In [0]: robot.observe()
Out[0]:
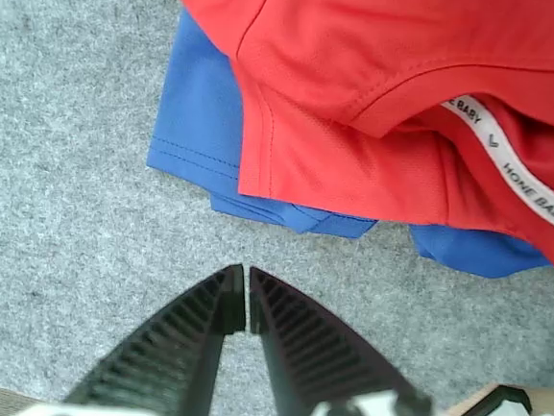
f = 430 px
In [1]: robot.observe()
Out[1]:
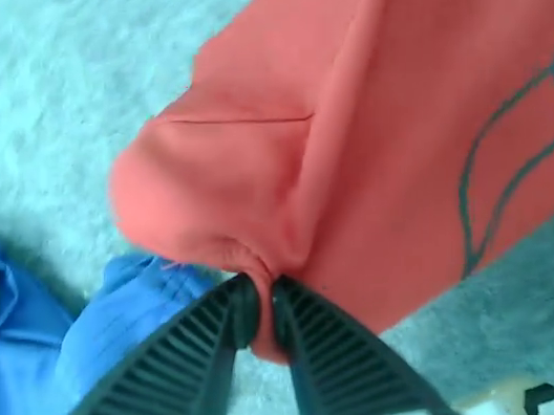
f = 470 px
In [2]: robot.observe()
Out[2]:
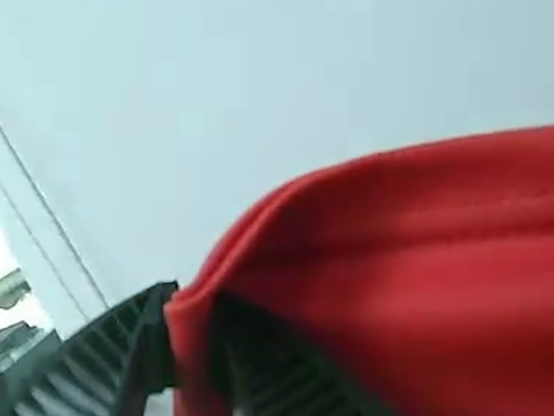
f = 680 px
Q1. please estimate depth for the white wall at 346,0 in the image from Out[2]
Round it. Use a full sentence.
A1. The depth of the white wall at 346,0 in the image from Out[2] is 53 cm.

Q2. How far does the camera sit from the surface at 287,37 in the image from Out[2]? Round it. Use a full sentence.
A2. The surface at 287,37 in the image from Out[2] is at a depth of 55 cm.

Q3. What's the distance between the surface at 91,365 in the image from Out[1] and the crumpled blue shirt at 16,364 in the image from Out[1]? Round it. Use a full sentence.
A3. The distance from the surface at 91,365 in the image from Out[1] to the crumpled blue shirt at 16,364 in the image from Out[1] is 6 cm.

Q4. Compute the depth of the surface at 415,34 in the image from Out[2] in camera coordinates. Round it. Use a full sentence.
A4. The camera sees the surface at 415,34 in the image from Out[2] at a depth of 53 cm.

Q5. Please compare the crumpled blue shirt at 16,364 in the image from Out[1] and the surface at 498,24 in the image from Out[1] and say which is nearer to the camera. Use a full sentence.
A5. Of the surface at 498,24 in the image from Out[1] and the crumpled blue shirt at 16,364 in the image from Out[1], the one nearer the lens is the surface at 498,24 in the image from Out[1].

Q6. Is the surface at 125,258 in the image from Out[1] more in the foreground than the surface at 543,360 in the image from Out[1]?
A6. Nope.

